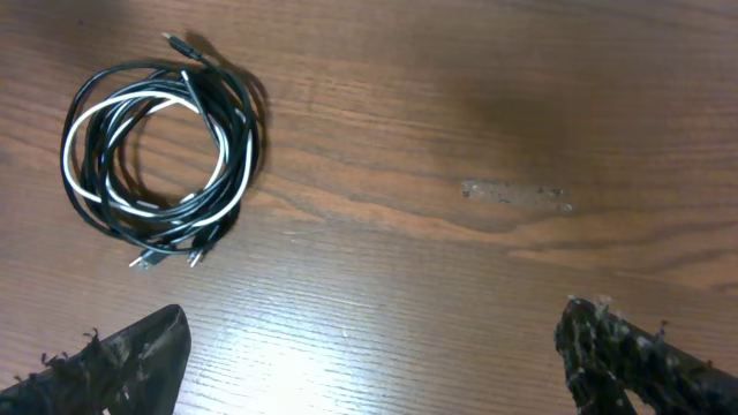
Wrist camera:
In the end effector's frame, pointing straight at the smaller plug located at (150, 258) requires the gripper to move down.
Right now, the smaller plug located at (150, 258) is 10.0 in from the gripper tips.
